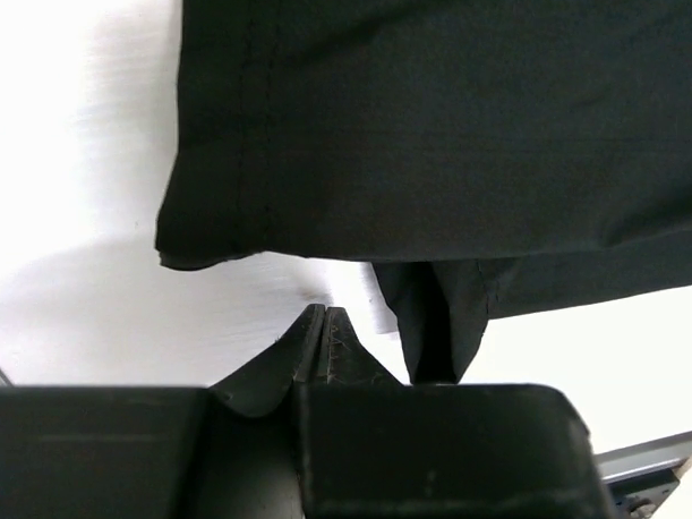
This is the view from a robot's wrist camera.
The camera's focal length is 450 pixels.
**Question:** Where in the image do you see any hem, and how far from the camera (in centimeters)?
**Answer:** (214, 126), 10 cm

